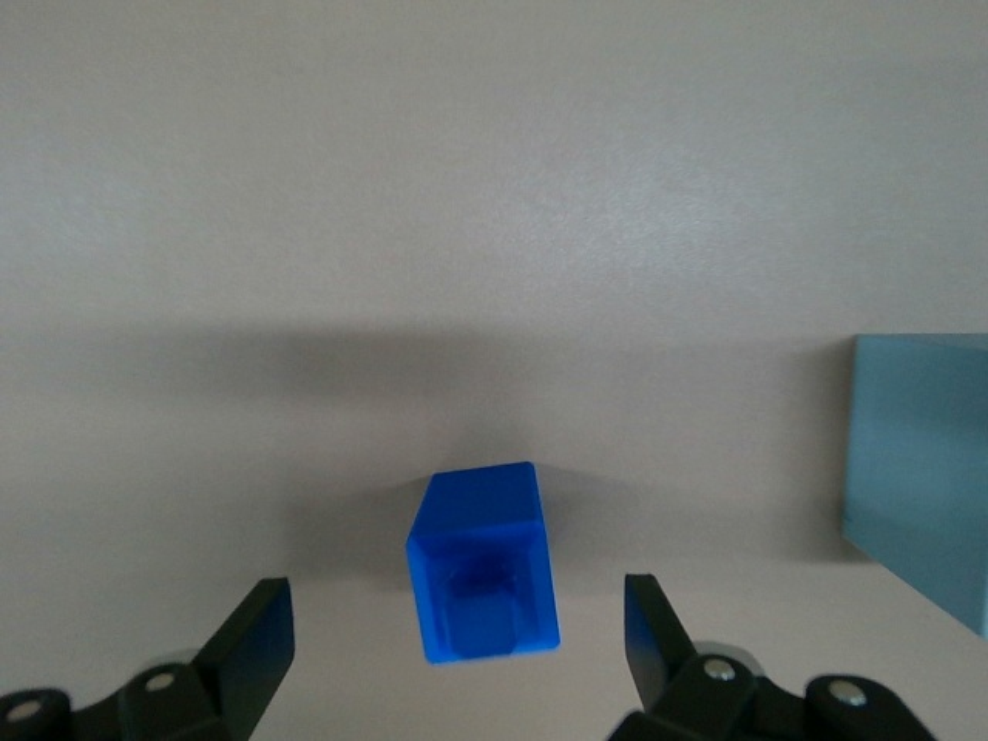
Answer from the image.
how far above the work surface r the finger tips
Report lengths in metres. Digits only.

0.096

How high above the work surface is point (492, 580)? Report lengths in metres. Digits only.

0.069

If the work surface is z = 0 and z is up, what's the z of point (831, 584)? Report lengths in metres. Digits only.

0.000

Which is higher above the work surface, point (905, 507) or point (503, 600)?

point (503, 600)

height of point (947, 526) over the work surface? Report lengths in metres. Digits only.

0.059

